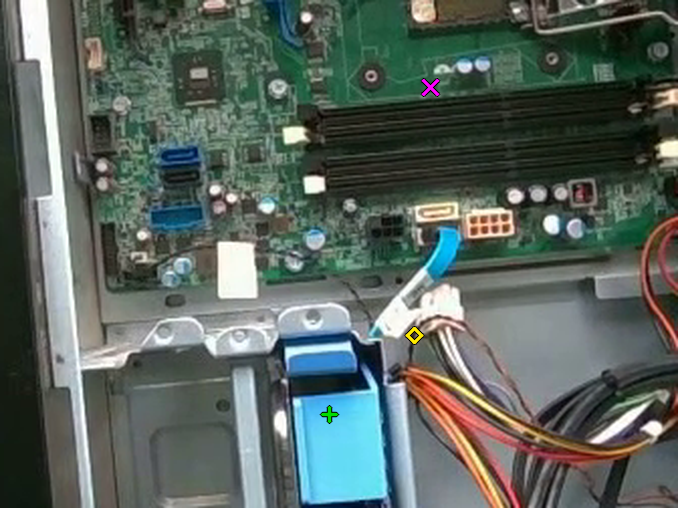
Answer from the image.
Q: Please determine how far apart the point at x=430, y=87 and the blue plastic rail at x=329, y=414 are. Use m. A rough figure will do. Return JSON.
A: {"estimate_m": 0.19}
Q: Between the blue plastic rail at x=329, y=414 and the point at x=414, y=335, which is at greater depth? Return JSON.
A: {"estimate": "point at x=414, y=335"}
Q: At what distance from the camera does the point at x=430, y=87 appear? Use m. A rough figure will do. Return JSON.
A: {"estimate_m": 0.35}
